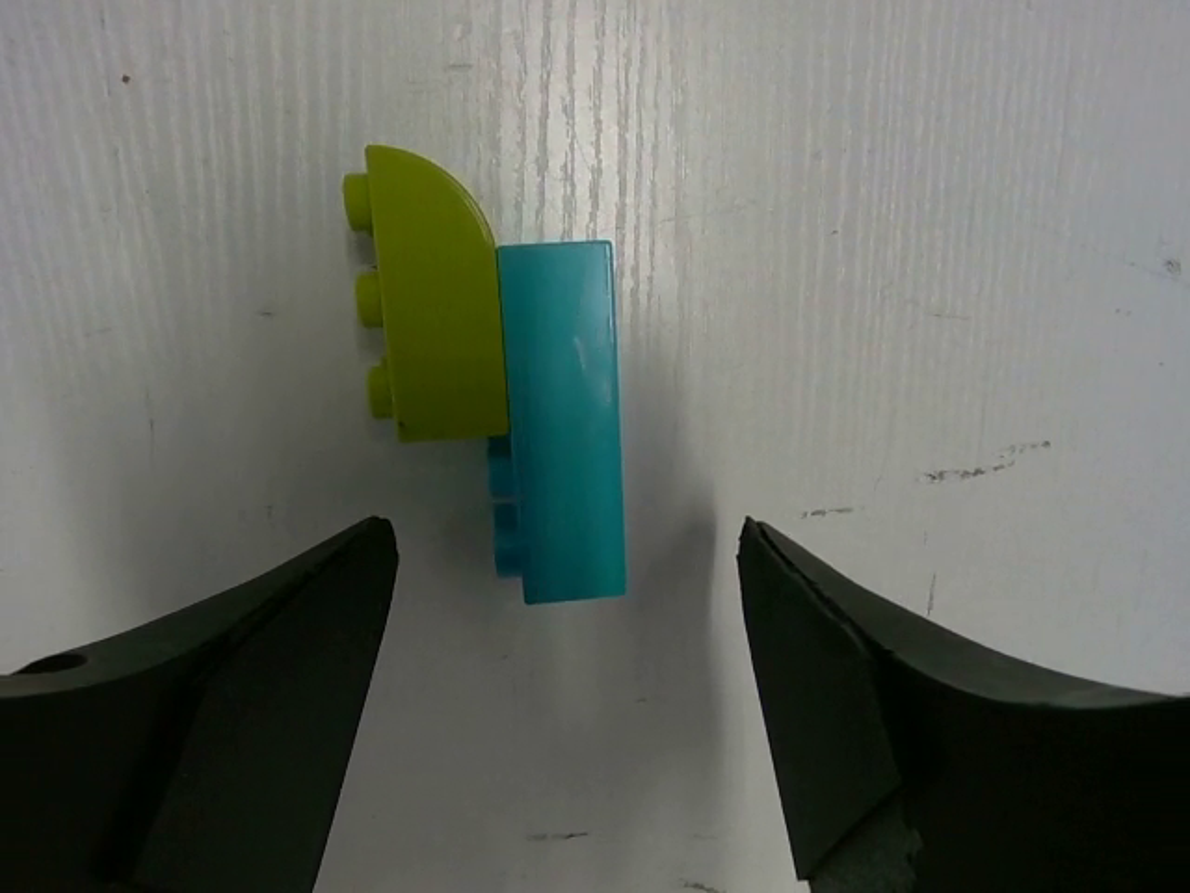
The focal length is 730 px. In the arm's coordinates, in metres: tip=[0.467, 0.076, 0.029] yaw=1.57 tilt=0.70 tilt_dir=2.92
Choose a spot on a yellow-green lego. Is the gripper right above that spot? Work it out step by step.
Yellow-green lego: pixel (432, 289)
Going straight down, the gripper lands at: (564, 538)
Error right in the image ~ -0.025 m
Error up in the image ~ 0.050 m
Image right, in the arm's axes = (cos(yaw), sin(yaw)) = (cos(1.57), sin(1.57)) = (0.001, 1.000)
Image up, in the arm's axes = (-sin(yaw), cos(yaw)) = (-1.000, 0.001)
Move = error right * image right + error up * image up = -0.025 * (0.001, 1.000) + 0.050 * (-1.000, 0.001) = (-0.050, -0.025) m
Target = tip + move = (0.467, 0.076) + (-0.050, -0.025) = (0.417, 0.051) m
Length of the move = sqrt((-0.050)**2 + (-0.025)**2) = 0.056 m
Lined up (within 0.02 m)? 0.056 >= 0.02, so no
